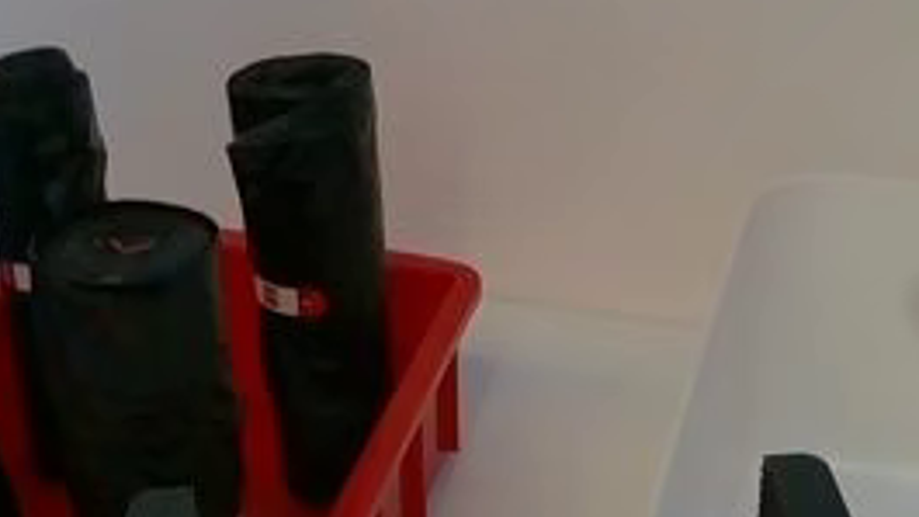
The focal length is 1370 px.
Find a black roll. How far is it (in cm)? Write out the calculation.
Pixel: (303, 112)
Edges: (258, 284), (382, 274)
Size in pixels = √((382 - 258)² + (284 - 274)²) = 124 px
Physical size ≈ 4.2 cm
Depth = focal length · physical size / size in pixels = 1370 · 4.2 / 124 = 46.4 cm
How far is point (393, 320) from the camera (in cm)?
51.7
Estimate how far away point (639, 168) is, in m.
0.585
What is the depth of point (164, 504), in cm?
16.1
